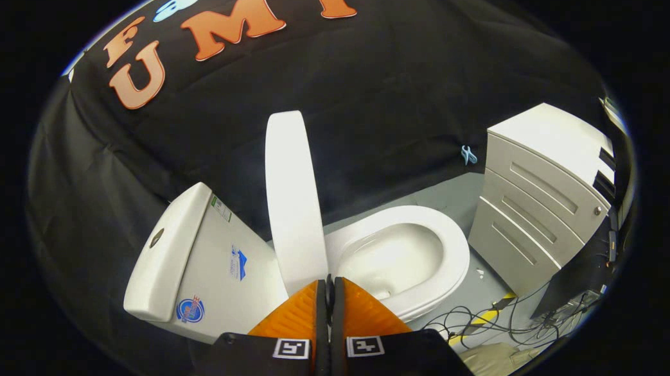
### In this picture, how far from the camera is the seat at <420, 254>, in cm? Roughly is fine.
About 54cm from the camera.

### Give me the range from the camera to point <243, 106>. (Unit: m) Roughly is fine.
Its depth is about 0.70m.

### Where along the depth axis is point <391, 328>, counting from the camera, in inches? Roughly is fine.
Around 3in.

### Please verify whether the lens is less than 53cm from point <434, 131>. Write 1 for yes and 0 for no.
0

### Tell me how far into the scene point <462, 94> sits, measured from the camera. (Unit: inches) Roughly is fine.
Looks like 33in.

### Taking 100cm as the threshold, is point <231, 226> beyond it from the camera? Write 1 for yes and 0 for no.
0

